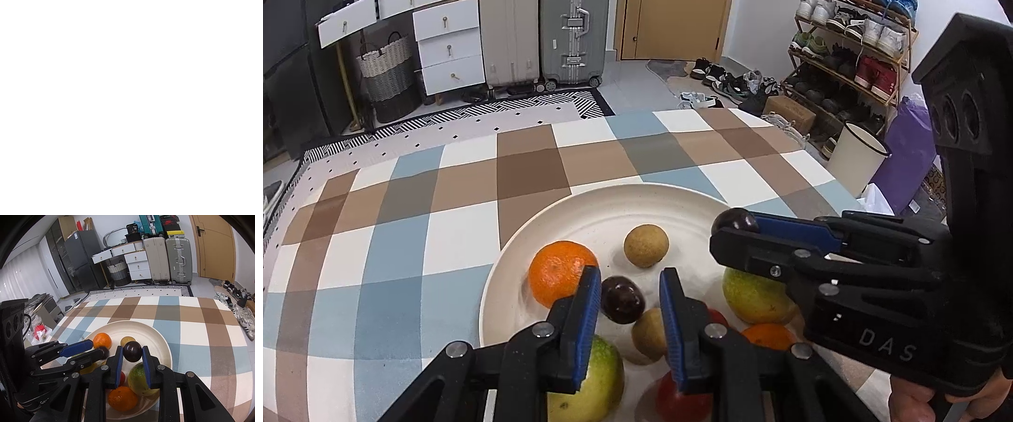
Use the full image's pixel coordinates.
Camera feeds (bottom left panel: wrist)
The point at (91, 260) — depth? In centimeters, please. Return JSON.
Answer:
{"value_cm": 168.1}
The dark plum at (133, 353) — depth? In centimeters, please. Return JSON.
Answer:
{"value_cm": 11.6}
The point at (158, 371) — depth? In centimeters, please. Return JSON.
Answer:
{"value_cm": 7.4}
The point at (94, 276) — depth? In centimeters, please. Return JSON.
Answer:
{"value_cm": 193.7}
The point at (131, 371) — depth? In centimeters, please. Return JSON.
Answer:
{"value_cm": 12.9}
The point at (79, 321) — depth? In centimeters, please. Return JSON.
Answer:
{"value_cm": 37.3}
